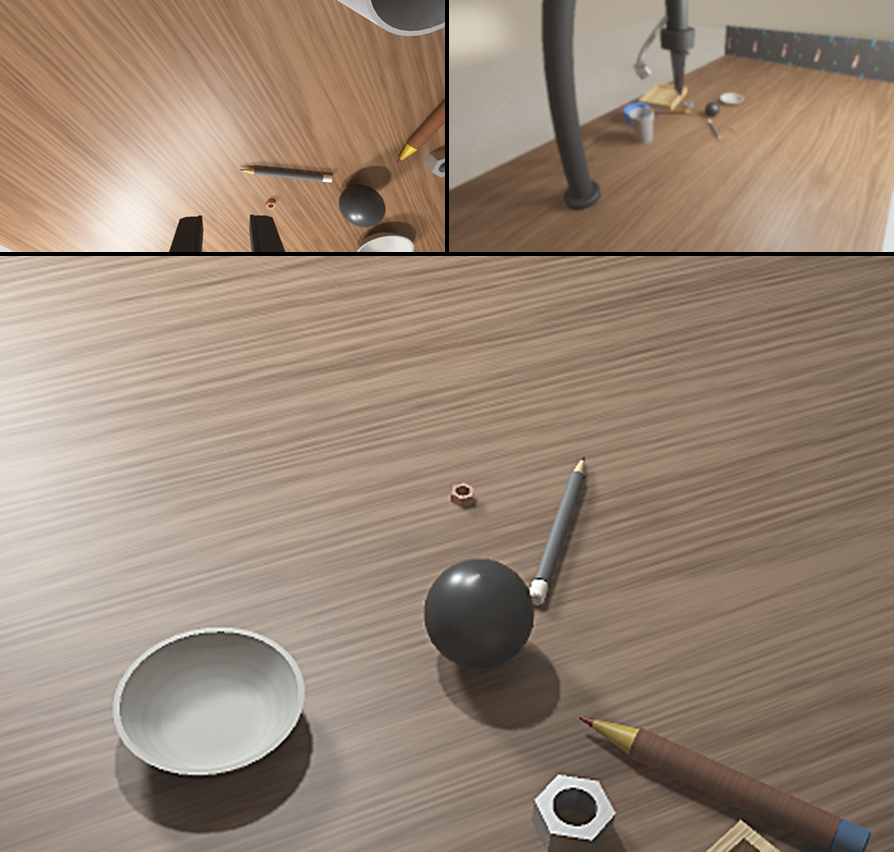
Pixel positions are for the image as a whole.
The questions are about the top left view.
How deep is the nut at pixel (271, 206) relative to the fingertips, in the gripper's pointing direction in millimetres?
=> around 198 mm
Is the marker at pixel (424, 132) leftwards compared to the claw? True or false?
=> false
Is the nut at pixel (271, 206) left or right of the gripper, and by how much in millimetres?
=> 74 mm to the right
